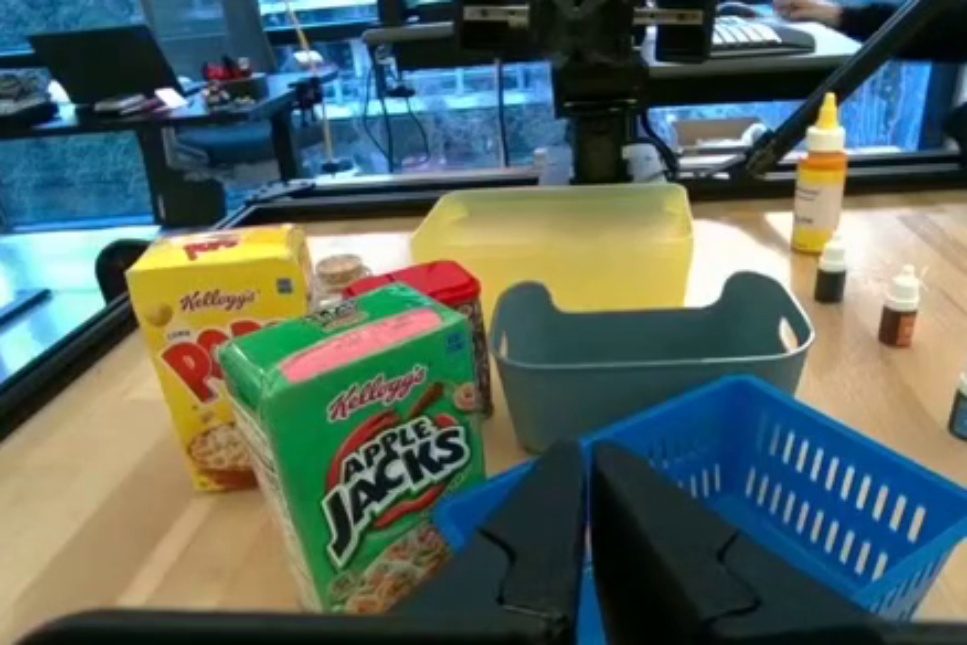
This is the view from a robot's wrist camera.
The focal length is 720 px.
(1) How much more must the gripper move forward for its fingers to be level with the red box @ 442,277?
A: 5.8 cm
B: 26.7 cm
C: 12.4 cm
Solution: B
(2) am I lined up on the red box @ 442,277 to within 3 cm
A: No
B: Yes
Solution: A
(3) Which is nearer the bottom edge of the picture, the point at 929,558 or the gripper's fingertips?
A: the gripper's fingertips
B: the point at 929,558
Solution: B
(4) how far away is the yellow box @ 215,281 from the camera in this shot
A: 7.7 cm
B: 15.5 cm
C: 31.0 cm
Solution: C
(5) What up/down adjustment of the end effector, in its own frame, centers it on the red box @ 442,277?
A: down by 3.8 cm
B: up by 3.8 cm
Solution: A
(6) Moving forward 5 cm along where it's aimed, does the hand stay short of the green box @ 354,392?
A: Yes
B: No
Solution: A
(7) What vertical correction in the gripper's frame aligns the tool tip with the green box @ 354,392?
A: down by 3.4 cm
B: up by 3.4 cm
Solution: A
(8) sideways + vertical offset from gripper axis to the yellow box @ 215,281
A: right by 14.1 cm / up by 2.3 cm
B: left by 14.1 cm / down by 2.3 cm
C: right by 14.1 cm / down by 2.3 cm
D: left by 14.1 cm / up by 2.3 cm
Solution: B
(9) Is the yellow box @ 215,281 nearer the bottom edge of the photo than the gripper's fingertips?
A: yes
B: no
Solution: B
